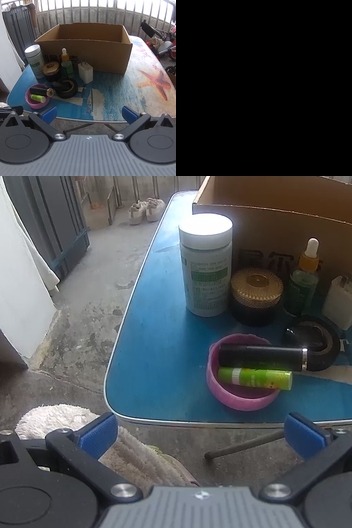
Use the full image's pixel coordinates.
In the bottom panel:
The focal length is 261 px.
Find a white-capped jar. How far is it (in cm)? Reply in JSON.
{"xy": [206, 263], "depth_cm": 23.5}
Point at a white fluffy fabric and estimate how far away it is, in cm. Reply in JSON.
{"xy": [59, 419], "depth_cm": 24.0}
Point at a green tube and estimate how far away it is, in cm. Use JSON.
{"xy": [254, 378], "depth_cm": 21.2}
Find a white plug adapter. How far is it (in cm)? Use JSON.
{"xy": [342, 301], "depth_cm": 25.6}
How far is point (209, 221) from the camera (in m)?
0.227
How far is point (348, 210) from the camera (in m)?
0.372
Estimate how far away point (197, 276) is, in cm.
25.0
